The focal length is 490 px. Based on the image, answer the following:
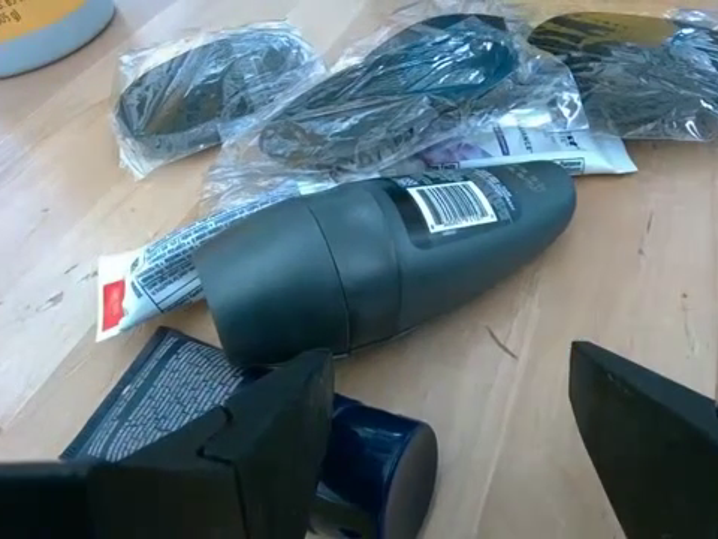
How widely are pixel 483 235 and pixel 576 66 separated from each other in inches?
3.88

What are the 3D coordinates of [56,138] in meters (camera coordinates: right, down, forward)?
(-0.150, -0.065, 0.254)

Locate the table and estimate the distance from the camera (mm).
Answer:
[697,256], 139 mm

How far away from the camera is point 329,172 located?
16.5 centimetres

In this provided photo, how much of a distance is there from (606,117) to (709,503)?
0.476 feet

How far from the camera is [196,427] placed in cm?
7.0

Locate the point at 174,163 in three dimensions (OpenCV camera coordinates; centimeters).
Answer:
(-8.1, -4.6, 22.1)

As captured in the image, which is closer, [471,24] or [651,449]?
[651,449]

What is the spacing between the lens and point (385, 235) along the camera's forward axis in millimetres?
120

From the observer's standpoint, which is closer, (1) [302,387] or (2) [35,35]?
(1) [302,387]

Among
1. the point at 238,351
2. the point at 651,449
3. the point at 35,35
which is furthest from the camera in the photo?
the point at 35,35

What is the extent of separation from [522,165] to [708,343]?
0.07 meters

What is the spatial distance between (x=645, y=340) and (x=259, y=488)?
0.11 m

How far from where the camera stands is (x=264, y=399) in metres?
0.08

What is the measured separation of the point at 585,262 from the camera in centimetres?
14.6

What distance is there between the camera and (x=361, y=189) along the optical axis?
13.0cm

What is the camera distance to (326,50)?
259 millimetres

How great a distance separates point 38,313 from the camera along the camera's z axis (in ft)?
0.59
